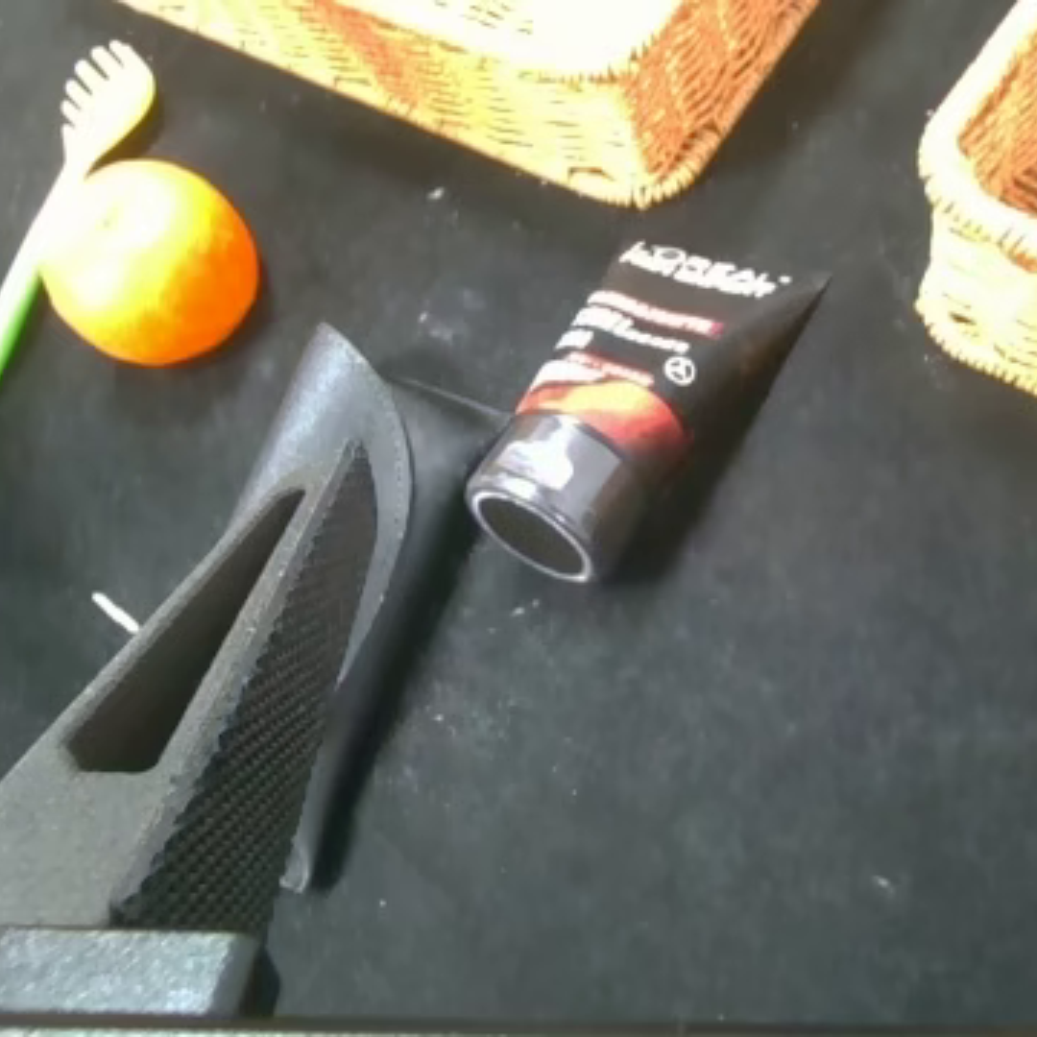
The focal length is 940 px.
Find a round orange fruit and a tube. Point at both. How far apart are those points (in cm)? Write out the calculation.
Round orange fruit: at (151, 249), depth ≈ 33.4 cm
Tube: at (684, 329), depth ≈ 29.1 cm
Gap in the image plane ≈ 19.3 cm
Depth gap = 33.4 - 29.1 = 4.3 cm
Total distance = √(gap in the image plane² + depth gap²) = √(19.3² + 4.3²) = 19.8 cm
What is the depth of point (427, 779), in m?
0.285
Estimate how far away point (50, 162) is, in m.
0.443
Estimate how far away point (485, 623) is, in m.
0.299
